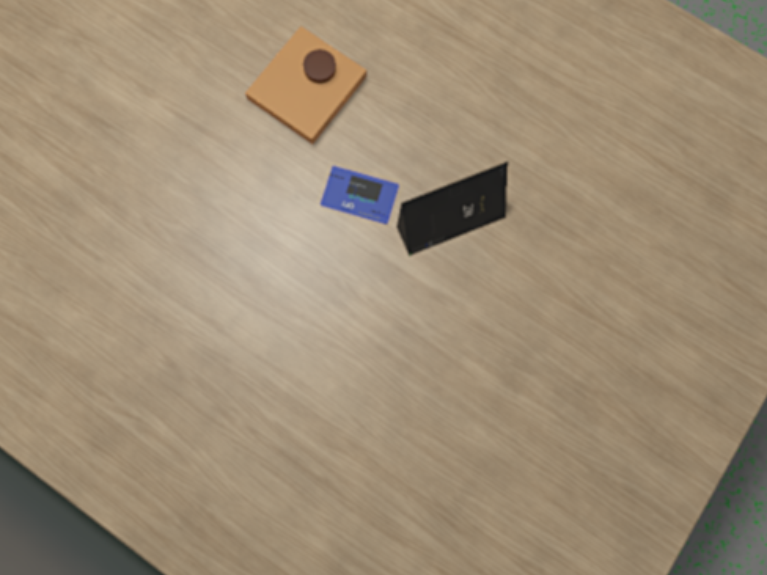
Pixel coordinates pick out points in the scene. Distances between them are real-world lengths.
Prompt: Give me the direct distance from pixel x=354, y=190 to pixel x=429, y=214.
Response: 11.5 cm

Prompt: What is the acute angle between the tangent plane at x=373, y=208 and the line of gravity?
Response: 90°

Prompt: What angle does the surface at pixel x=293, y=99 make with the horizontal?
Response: 0°

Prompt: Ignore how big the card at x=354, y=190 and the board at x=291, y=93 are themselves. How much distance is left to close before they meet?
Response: 3.8 cm

